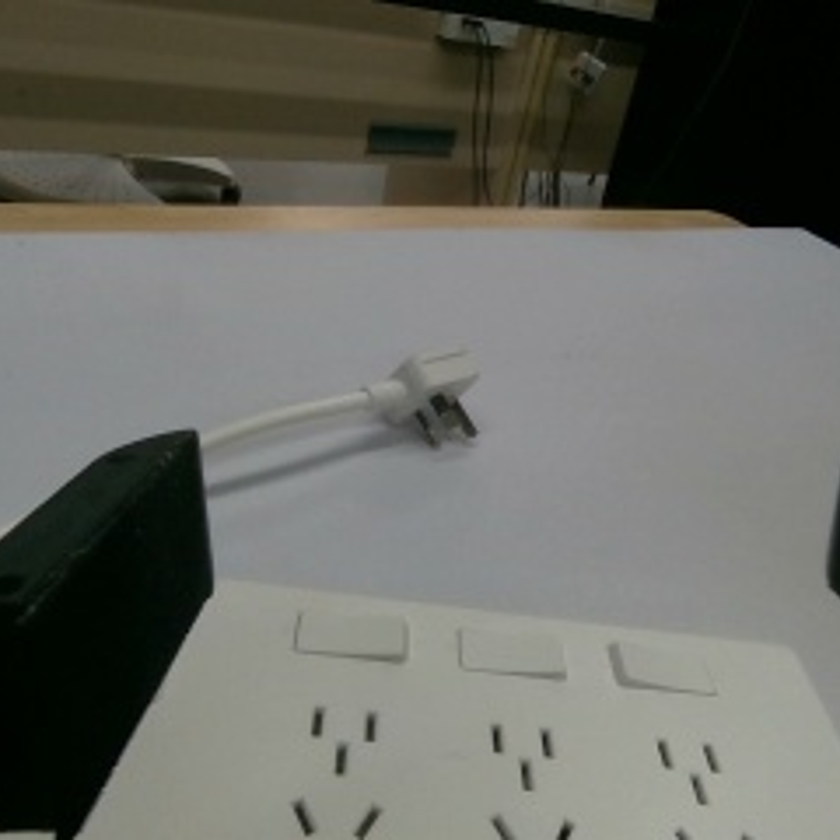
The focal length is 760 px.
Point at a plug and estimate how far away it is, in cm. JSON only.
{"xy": [421, 390], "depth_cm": 30.9}
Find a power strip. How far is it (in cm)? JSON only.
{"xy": [365, 719], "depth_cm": 18.3}
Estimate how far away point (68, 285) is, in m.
0.384
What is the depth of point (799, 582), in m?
0.299
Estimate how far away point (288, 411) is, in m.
0.284
